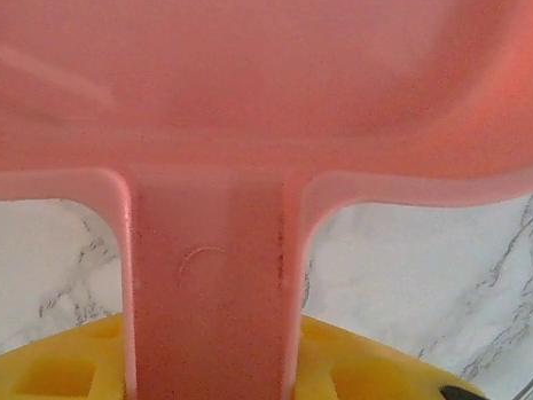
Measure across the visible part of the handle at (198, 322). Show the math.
Physical size ≈ 2.5 cm
Endpoints: (125, 322), (299, 322)
Size in the image = 299 - 125 = 174 px
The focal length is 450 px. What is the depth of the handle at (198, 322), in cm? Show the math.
Distance = focal length * physical size / size in the image = 450 * 2.5 / 174 = 6.5 cm
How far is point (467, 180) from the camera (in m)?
0.062
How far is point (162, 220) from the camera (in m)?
0.063
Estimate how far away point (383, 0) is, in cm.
8.9
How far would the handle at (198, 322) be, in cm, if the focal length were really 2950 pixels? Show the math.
Distance = focal length * physical size / size in the image = 2950 * 2.5 / 174 = 42.4 cm
